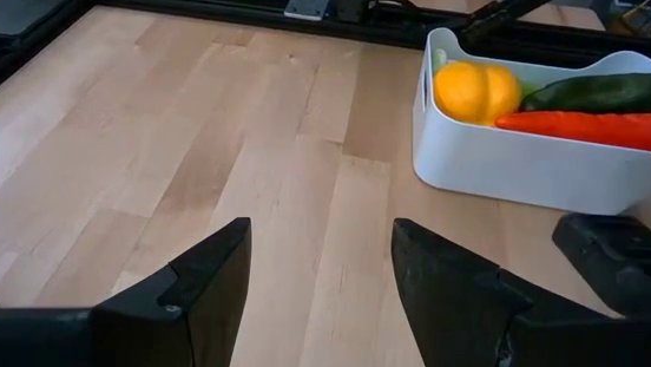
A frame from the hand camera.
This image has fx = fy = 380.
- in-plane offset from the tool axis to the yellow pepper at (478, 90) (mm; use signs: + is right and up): (+131, +14)
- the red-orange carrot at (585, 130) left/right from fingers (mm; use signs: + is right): +199
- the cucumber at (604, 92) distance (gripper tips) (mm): 297
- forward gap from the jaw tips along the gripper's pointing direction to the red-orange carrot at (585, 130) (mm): 165
